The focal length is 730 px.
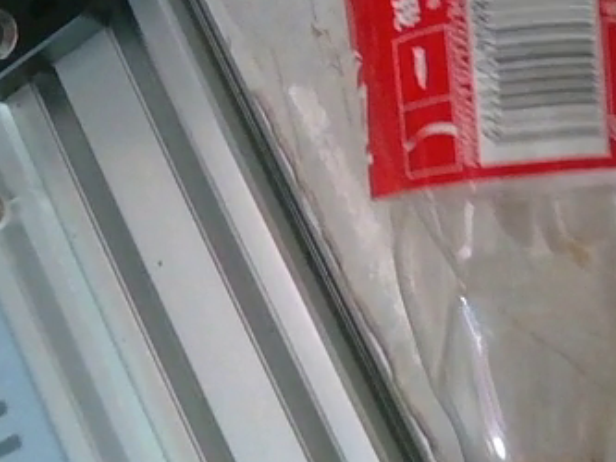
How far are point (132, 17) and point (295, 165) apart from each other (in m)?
0.06

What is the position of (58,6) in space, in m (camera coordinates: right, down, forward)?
(-0.065, -0.059, 0.203)

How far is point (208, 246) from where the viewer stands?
0.20m

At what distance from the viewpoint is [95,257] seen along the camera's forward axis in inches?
8.37

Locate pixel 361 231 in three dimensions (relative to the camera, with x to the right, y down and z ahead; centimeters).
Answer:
(1.4, 0.0, 18.1)

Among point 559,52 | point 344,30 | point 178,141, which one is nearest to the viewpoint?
point 559,52

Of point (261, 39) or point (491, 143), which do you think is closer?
point (491, 143)

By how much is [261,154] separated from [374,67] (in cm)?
7.3

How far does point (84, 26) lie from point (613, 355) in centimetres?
16.1

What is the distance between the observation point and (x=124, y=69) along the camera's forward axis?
20.8cm

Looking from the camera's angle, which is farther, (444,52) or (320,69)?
(320,69)

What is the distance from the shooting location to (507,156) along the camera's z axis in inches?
4.21

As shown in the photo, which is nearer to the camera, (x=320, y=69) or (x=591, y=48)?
(x=591, y=48)

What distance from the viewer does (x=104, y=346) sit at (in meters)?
0.21

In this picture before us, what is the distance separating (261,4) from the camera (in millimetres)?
191

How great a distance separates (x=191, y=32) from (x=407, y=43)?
10.0 centimetres

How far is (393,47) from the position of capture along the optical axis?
0.12 m

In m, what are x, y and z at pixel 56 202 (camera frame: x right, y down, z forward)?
(-0.070, -0.008, 0.218)

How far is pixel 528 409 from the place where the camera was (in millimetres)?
121

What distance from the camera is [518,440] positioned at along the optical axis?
123 mm

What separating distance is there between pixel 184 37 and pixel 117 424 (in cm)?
10.7

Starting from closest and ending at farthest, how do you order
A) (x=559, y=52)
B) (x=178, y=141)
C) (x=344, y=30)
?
(x=559, y=52) → (x=344, y=30) → (x=178, y=141)

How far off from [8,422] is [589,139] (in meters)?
0.19
